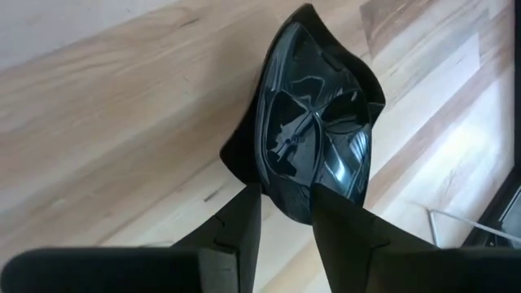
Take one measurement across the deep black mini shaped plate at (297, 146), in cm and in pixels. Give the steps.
True size ≈ 8.2 cm
Edges: (278, 206), (350, 53)
Apparent size = √((350 - 278)² + (206 - 53)²) = 169 px
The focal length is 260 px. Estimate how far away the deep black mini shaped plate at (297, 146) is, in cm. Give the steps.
Depth = focal length × true size / apparent size = 260 × 8.2 / 169 = 12.6 cm
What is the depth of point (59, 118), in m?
0.107
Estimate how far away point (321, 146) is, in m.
0.121
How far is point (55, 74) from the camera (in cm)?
10.4
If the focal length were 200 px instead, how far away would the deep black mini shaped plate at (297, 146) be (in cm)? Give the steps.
Depth = focal length × true size / apparent size = 200 × 8.2 / 169 = 9.7 cm
